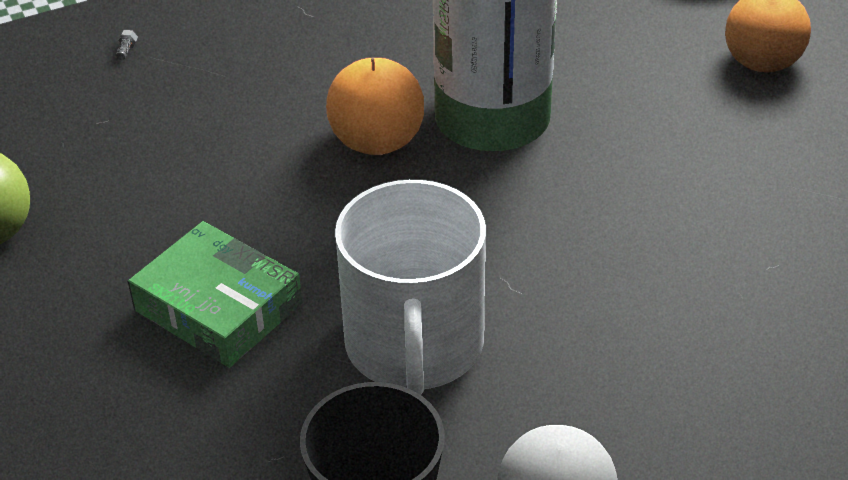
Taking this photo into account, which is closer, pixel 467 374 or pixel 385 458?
pixel 385 458

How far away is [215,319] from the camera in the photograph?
0.90m

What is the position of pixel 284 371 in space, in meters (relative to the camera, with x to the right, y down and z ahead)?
(-0.088, 0.083, 0.904)

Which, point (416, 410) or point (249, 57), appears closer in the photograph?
point (416, 410)

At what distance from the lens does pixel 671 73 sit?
1.12 meters

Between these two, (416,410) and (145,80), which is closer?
(416,410)

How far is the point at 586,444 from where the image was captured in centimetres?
77.8

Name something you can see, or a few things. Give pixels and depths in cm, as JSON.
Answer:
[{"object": "mug", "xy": [412, 309], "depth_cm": 82.6}, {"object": "box", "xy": [216, 293], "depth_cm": 91.5}]

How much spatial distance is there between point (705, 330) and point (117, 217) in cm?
41.4

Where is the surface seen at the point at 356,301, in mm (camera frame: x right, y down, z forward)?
(-40, 37, 857)

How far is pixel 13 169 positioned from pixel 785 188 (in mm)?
538

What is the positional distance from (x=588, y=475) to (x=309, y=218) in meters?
0.33

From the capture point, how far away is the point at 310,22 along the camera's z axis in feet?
3.87

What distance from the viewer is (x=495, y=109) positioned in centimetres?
102.9

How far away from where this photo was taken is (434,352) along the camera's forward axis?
87.0 centimetres

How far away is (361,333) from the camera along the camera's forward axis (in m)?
0.87

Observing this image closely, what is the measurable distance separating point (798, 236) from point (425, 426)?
344mm

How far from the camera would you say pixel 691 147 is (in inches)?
41.54
